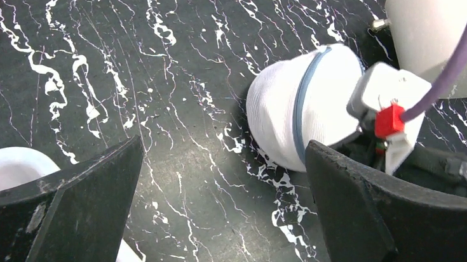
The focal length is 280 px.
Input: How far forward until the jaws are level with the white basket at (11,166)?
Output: Approx. 0.026m.
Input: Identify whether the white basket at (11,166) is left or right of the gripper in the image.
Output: I'd say left.
